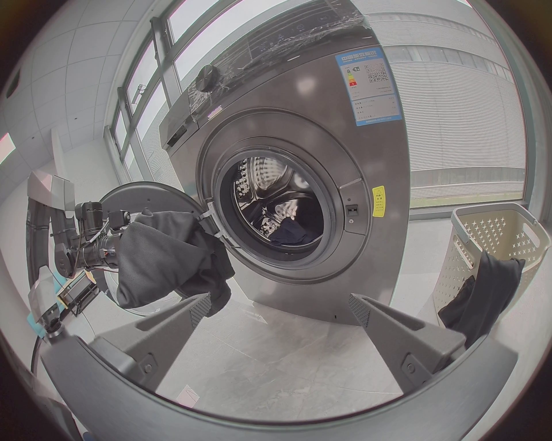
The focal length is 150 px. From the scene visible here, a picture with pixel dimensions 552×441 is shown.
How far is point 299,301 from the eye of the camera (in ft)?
1.56

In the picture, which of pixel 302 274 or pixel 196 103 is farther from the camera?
pixel 302 274

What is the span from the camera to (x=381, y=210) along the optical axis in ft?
0.71

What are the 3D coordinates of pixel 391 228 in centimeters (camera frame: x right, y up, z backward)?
(20.1, -1.6, -22.4)

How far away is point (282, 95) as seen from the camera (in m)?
0.19

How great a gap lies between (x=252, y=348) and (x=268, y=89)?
771mm

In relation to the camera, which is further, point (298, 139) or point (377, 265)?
point (377, 265)

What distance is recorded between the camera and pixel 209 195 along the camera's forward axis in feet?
1.35

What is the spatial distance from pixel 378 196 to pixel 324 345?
516mm

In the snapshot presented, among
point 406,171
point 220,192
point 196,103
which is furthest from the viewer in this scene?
point 220,192

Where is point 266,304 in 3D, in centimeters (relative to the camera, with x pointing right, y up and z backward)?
(-4.6, -38.4, -61.8)

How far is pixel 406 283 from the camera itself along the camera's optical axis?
479 millimetres

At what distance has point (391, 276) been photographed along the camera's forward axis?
0.27 m

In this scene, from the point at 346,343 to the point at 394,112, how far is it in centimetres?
62.4

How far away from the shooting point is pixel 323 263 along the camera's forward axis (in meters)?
0.34

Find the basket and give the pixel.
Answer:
(500, 230)

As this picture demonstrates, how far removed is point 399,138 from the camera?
0.15m

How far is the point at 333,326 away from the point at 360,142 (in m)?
0.59
